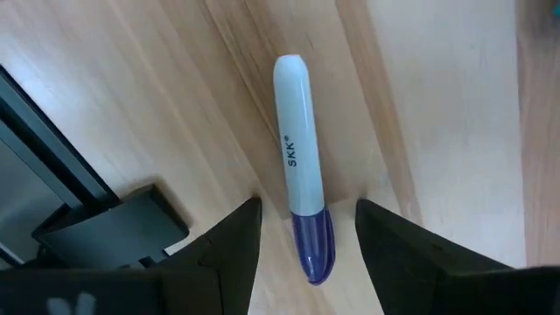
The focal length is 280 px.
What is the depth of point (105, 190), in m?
0.091
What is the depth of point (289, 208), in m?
0.095
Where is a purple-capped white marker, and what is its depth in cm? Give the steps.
Pixel: (311, 221)
Edges: (284, 172), (319, 167)
Size in pixels = sqrt((319 - 284)**2 + (172 - 167)**2) = 35 px
Physical size ~ 1.0 cm
Depth = focal length * physical size / size in pixels = 280 * 1.0 / 35 = 8.0 cm
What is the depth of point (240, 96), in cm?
7.7
